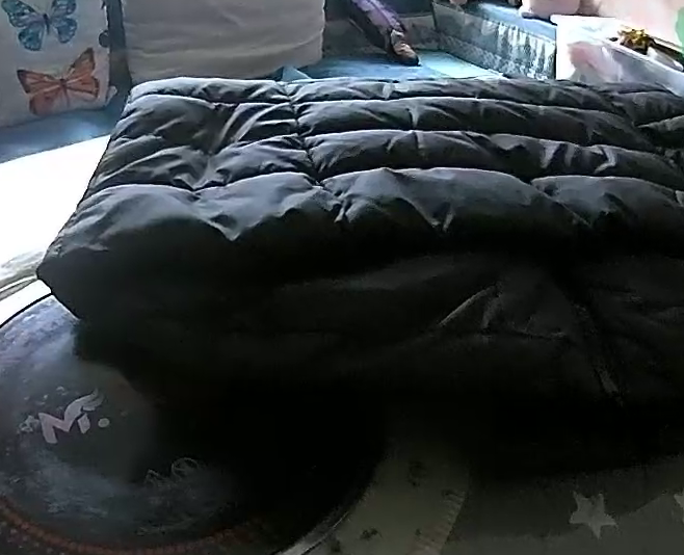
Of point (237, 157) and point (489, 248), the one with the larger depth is point (237, 157).
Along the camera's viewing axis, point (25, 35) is 4.7 feet out.
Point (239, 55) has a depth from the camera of 5.7 feet.
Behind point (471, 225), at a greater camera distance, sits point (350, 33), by 5.6 feet.
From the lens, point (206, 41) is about 5.5 feet away.
